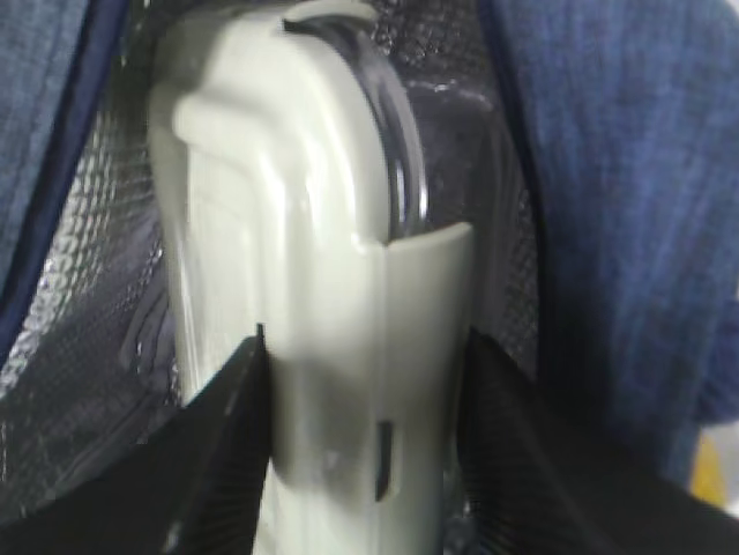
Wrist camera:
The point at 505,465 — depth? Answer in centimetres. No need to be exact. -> It's 9 cm away.
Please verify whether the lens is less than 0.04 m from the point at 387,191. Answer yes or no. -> No.
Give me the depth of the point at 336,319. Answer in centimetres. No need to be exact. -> Its depth is about 9 cm.
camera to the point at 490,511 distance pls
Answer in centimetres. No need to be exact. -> Somewhere near 9 cm.
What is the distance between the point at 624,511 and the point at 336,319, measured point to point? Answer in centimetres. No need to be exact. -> About 5 cm, straight-line.
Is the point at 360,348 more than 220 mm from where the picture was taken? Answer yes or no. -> No.
